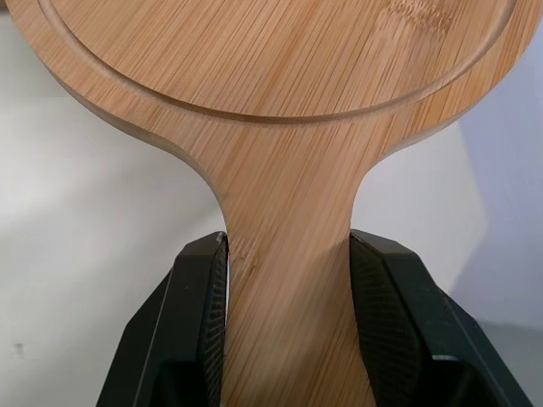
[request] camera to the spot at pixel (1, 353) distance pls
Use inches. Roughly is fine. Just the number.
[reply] 7
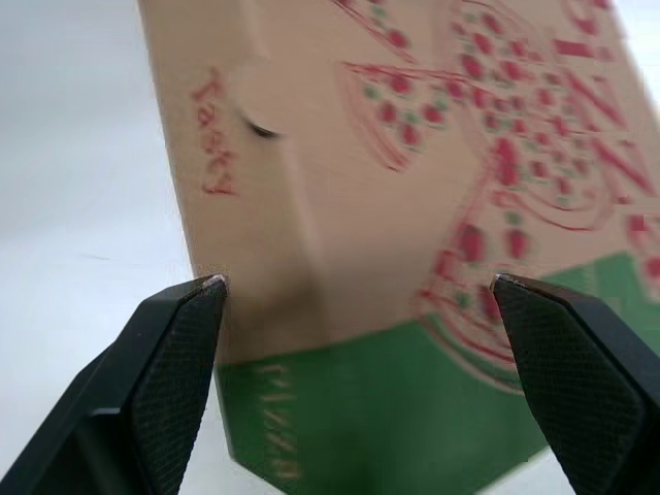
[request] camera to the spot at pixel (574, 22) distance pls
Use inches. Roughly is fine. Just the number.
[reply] 8
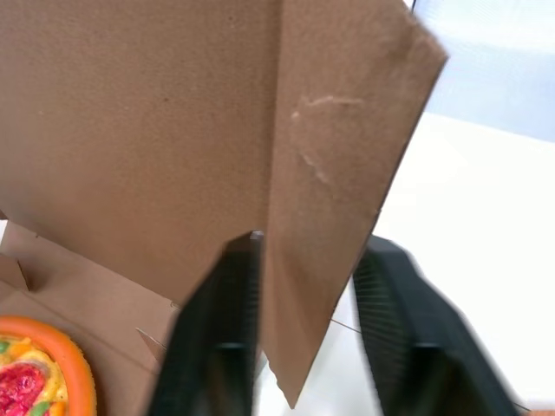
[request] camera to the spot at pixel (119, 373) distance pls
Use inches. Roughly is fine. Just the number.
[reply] 8
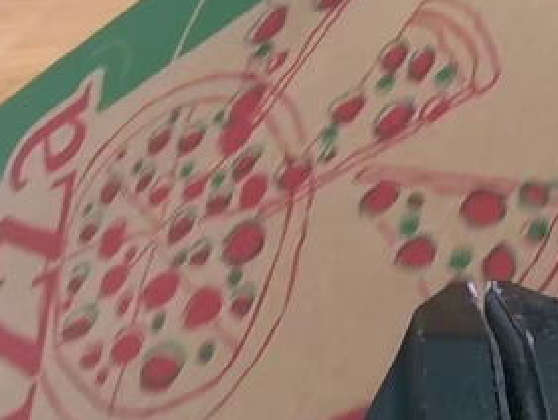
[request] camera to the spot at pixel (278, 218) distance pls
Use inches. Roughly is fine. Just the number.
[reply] 6
